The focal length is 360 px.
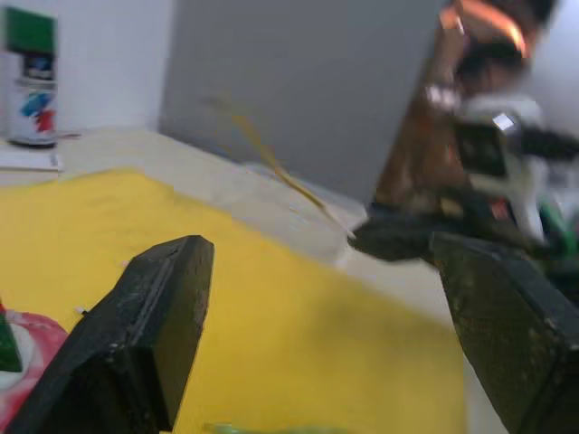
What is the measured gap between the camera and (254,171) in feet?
2.410

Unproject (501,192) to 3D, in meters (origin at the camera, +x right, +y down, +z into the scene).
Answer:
(0.129, -0.012, 0.210)

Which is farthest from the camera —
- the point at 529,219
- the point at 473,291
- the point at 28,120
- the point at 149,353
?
the point at 28,120

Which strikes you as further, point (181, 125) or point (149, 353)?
point (181, 125)

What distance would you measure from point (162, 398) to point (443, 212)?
19.9cm

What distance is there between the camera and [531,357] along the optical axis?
62 millimetres

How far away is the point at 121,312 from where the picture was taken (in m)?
0.061

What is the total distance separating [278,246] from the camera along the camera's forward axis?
0.422 m

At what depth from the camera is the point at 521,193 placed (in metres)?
0.202

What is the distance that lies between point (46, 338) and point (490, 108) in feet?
0.828

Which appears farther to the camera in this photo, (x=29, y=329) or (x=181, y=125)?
(x=181, y=125)

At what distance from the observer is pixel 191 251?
7.9 centimetres

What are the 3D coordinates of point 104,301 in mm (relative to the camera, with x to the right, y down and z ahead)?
(-32, 16, 64)

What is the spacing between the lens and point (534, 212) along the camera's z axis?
202mm

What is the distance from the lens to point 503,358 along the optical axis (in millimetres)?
70

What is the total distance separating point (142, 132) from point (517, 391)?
815mm

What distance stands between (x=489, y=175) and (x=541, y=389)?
0.180 meters

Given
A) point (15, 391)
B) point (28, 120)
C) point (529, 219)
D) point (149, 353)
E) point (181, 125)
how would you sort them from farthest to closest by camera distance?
point (181, 125)
point (28, 120)
point (529, 219)
point (15, 391)
point (149, 353)

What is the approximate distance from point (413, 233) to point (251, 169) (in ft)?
1.868

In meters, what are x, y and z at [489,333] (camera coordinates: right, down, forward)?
(0.043, 0.026, 0.074)

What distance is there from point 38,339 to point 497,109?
0.254 metres

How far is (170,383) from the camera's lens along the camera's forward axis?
6.4 centimetres

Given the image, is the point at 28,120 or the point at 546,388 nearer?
the point at 546,388
